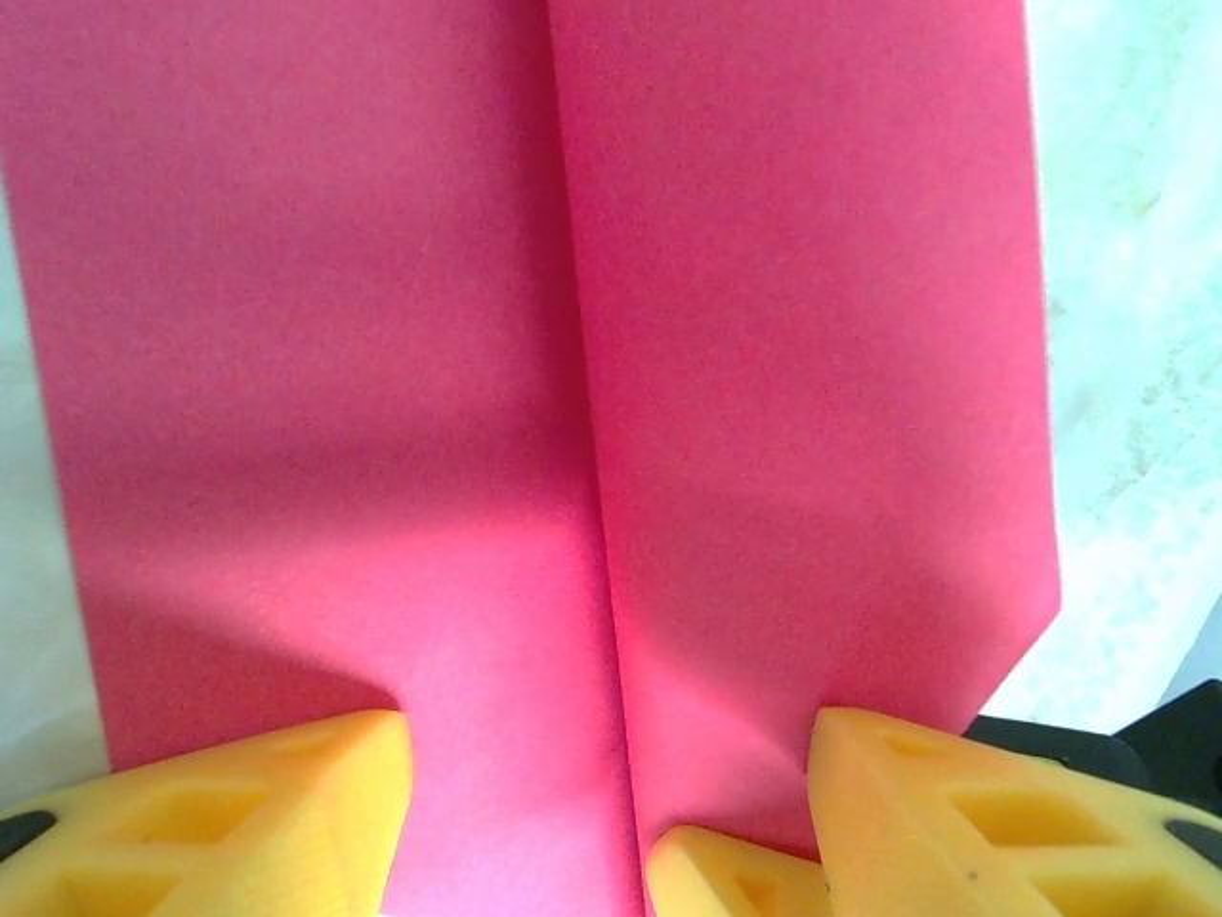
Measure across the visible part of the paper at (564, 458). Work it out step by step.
Actual span ~ 9.9 cm
Edge pixels: (54, 458), (1049, 458)
Span in the image = 1049 - 54 = 995 px
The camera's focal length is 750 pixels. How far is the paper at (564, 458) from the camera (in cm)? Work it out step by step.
Distance = focal length * actual span / span in the image = 750 * 9.9 / 995 = 7.5 cm
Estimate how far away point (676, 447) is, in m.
0.09
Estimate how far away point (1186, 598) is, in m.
0.40
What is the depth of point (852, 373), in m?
0.08
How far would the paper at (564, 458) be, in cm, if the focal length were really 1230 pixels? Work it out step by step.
Distance = focal length * actual span / span in the image = 1230 * 9.9 / 995 = 12.2 cm
